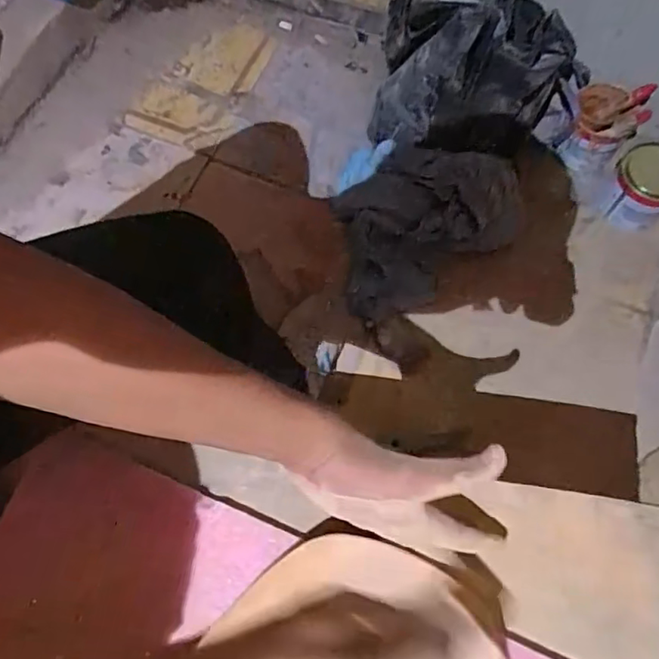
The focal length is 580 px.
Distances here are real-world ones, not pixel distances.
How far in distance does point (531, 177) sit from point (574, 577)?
774mm

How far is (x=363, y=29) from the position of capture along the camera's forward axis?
1.10m

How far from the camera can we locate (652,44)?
0.92 metres

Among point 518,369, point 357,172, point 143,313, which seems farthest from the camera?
point 357,172

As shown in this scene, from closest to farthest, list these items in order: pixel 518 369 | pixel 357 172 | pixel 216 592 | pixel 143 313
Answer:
1. pixel 143 313
2. pixel 216 592
3. pixel 518 369
4. pixel 357 172

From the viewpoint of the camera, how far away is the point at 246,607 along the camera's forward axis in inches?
16.04

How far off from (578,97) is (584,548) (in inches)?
31.04

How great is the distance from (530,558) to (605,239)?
0.69 meters

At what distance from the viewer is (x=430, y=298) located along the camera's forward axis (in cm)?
94.3

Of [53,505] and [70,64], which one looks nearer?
[53,505]

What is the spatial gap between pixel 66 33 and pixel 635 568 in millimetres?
1234

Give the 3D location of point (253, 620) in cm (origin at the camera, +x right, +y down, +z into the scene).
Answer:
(-5.2, 19.8, 40.5)

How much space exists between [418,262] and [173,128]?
538mm

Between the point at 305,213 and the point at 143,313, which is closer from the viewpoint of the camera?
the point at 143,313

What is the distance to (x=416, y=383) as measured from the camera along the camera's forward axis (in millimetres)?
918

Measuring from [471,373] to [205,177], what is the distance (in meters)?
0.58

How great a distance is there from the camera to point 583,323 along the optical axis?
92.7 cm

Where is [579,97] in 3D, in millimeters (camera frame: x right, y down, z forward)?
(420, -390, 958)

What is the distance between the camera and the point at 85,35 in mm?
1086

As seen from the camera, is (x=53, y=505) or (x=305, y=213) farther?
(x=305, y=213)

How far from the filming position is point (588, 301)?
0.94 m

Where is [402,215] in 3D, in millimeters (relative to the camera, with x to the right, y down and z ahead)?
(119, -187, 940)

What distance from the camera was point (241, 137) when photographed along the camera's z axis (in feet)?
3.47
